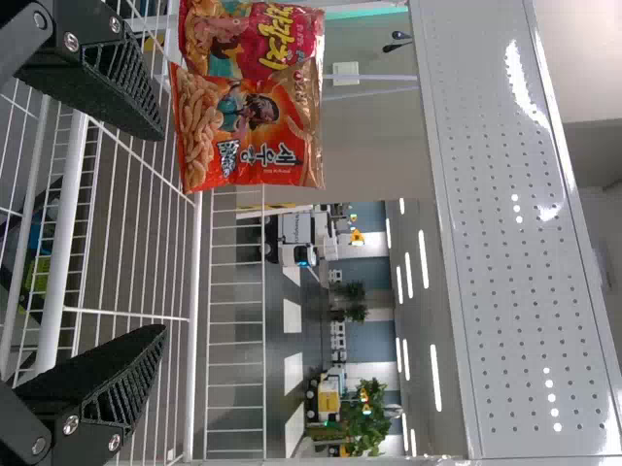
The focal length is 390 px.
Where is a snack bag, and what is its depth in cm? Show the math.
Location: (247, 131)
Opposite edges: (177, 128), (317, 123)
Span in pixels = sqrt((317 - 177)^2 + (128 - 123)^2) = 140 px
True span ≈ 18.5 cm
Distance from the camera = focal length * true span / span in pixels = 390 * 18.5 / 140 = 51.5 cm
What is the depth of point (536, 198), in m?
0.520
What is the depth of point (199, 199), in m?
0.562
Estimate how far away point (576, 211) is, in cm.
51.1
